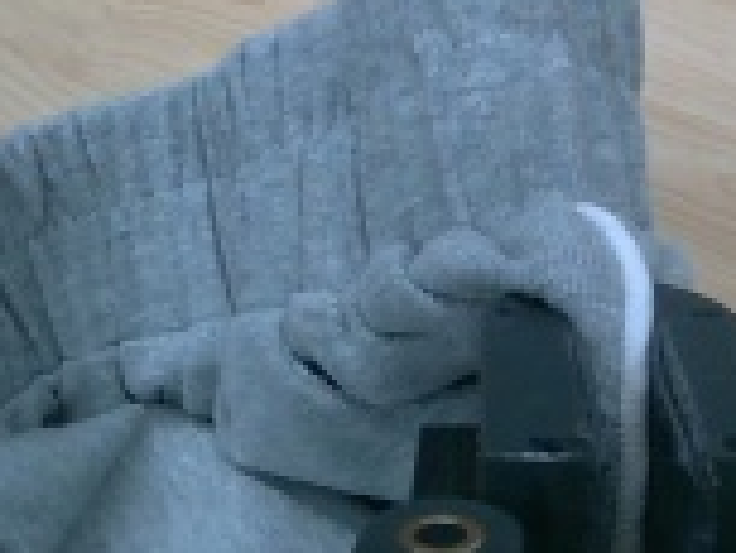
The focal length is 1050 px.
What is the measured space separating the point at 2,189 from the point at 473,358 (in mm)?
98

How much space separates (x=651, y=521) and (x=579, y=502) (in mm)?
15

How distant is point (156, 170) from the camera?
0.197 meters

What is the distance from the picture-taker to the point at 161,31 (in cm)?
29.4

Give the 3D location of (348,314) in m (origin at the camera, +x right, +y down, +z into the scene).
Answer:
(-0.002, 0.006, 0.166)

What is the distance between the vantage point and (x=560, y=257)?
11.4 centimetres

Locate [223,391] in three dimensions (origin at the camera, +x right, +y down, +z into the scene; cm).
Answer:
(-2.4, 2.0, 18.7)

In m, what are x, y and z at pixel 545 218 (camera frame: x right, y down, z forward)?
(0.021, -0.007, 0.123)

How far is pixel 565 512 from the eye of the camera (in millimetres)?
77

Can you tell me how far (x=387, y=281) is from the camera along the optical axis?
0.147m

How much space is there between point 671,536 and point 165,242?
0.433ft

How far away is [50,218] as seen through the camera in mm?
202

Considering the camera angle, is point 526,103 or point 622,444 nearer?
point 622,444

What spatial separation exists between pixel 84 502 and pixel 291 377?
0.047 m

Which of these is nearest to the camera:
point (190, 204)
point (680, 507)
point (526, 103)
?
point (680, 507)

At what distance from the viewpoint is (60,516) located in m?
0.189

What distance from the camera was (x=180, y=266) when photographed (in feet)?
0.642

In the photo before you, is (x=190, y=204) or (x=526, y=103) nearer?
(x=526, y=103)

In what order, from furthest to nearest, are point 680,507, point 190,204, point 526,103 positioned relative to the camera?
point 190,204
point 526,103
point 680,507

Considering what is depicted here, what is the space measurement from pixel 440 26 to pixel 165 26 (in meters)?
0.164

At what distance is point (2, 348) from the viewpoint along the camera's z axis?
7.90 inches

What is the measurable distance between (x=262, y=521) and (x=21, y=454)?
1.80 inches

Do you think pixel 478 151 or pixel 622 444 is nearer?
pixel 622 444
